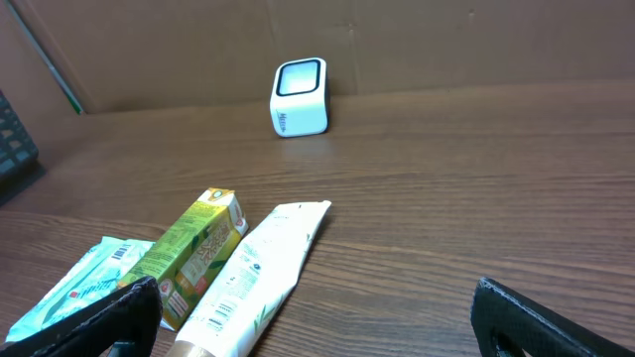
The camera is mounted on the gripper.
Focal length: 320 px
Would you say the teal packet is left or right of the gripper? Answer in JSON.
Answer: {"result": "left"}
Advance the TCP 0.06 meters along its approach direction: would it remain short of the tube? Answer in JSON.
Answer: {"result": true}
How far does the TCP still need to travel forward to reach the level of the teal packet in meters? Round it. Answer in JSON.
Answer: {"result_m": 0.17}
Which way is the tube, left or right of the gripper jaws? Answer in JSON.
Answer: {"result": "left"}
